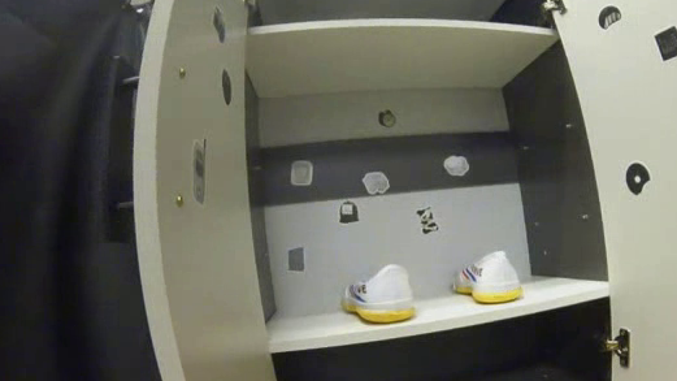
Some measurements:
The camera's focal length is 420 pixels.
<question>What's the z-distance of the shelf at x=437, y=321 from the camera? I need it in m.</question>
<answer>0.438 m</answer>
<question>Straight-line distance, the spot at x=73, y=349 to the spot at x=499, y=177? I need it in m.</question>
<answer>0.914 m</answer>
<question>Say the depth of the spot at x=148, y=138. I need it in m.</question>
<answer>0.210 m</answer>
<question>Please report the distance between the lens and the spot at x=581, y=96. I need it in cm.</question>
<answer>49.2 cm</answer>
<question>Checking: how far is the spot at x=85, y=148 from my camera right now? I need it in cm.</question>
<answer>82.0 cm</answer>
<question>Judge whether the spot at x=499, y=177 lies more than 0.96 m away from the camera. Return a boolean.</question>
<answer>false</answer>
